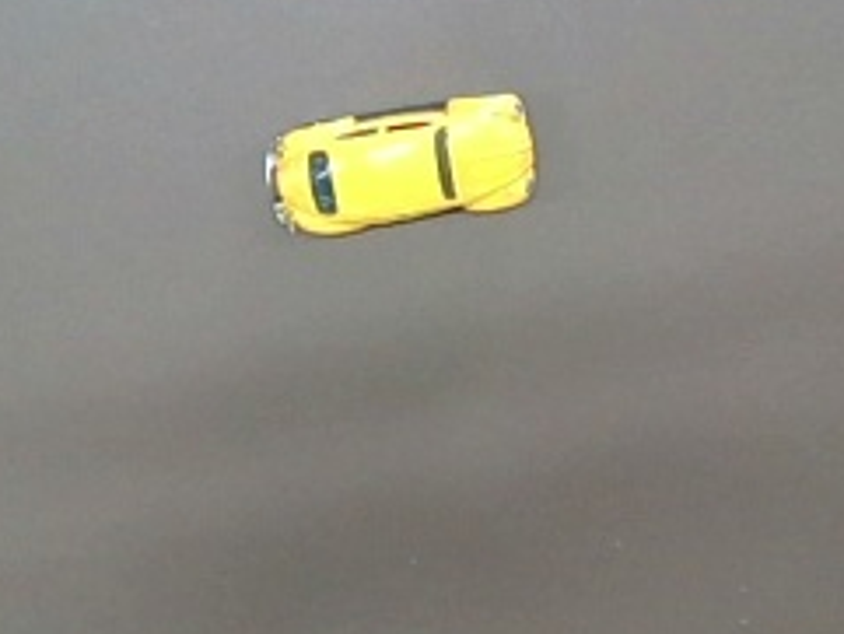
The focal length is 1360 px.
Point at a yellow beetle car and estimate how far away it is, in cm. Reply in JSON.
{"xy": [460, 155], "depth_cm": 54.8}
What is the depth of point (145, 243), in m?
0.57
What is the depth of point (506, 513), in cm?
60.2
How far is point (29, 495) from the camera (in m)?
0.59
